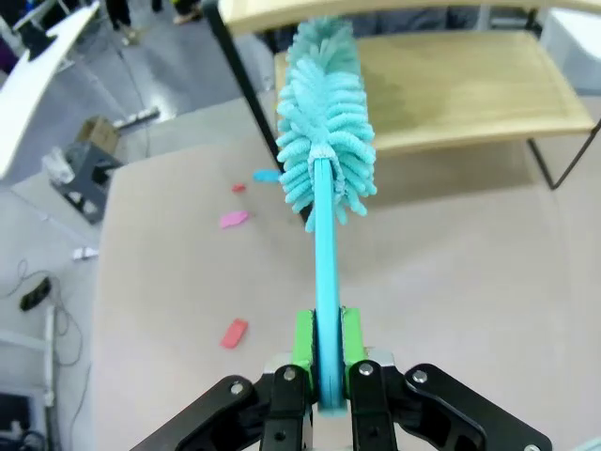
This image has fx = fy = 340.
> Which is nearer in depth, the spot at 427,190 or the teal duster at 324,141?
the teal duster at 324,141
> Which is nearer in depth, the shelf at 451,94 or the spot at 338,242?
the shelf at 451,94
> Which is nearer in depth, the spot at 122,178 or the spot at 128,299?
the spot at 128,299
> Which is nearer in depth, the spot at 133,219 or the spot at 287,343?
the spot at 287,343
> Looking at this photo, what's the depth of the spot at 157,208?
577 mm
